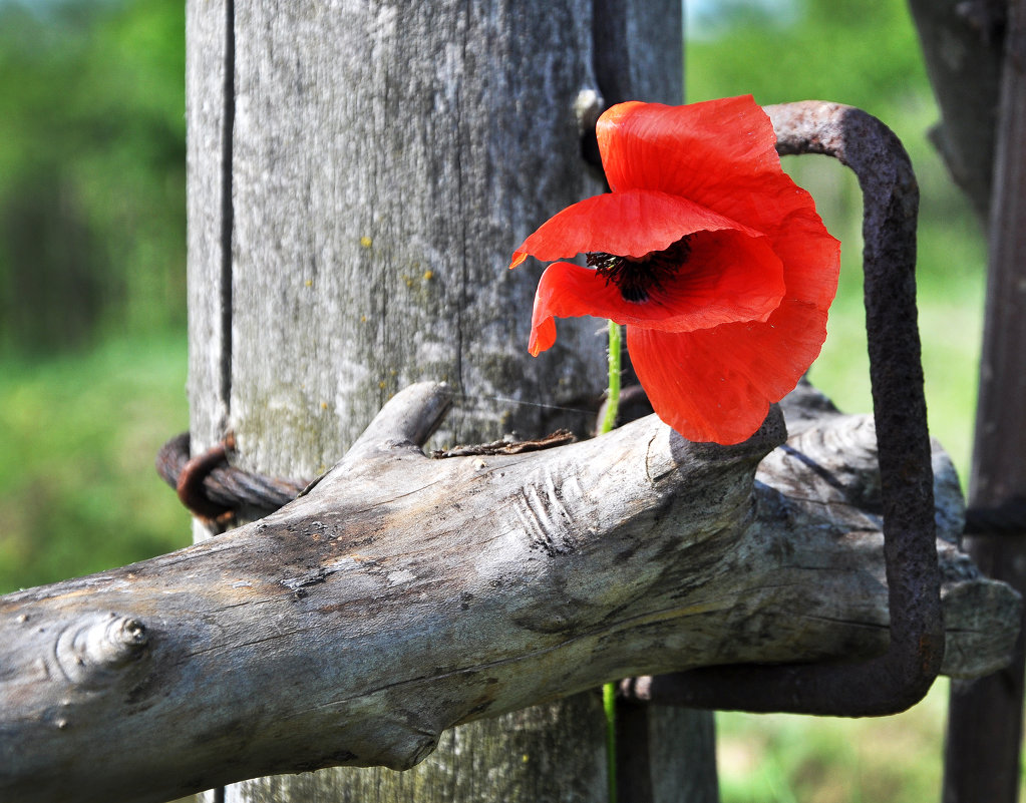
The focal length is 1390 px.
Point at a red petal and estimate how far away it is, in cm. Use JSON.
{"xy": [678, 298], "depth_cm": 27.3}
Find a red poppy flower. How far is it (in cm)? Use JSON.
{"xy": [695, 265], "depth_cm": 28.2}
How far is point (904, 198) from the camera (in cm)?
30.4
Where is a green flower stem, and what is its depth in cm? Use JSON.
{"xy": [613, 381], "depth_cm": 32.9}
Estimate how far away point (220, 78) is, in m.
0.38
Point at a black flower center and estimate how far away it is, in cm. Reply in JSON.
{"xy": [641, 269], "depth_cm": 28.4}
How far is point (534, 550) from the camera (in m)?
0.30
